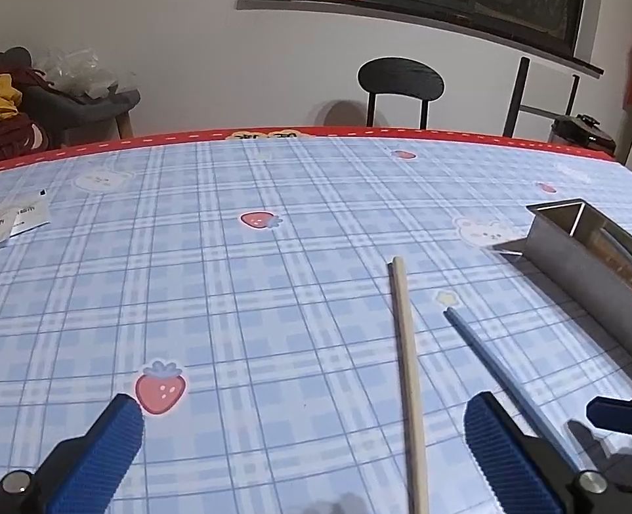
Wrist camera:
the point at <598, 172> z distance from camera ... 54.8 cm.
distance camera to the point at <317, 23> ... 105.8 cm.
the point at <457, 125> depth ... 138.7 cm.
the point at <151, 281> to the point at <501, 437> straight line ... 20.9 cm.
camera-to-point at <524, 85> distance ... 135.0 cm.
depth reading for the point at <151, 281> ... 23.2 cm.
